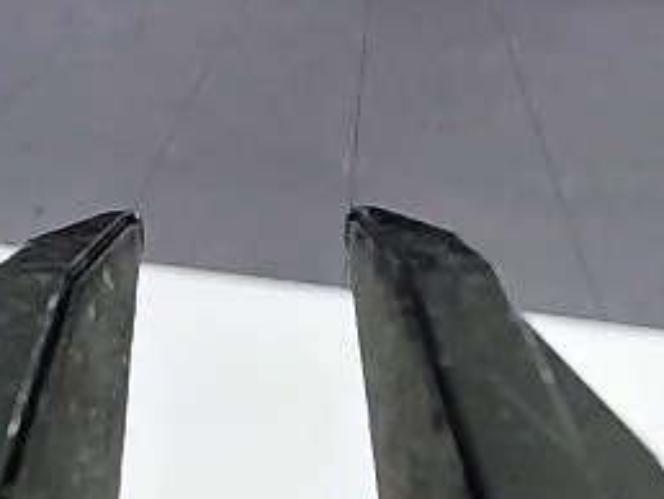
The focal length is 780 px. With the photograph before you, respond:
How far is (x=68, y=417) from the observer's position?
6.5 centimetres

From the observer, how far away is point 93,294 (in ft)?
0.242

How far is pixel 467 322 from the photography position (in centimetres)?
6.9

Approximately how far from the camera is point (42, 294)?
0.229 ft

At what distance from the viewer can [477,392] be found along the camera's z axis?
0.063 meters

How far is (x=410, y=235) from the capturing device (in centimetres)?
8.2

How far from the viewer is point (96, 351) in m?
0.074
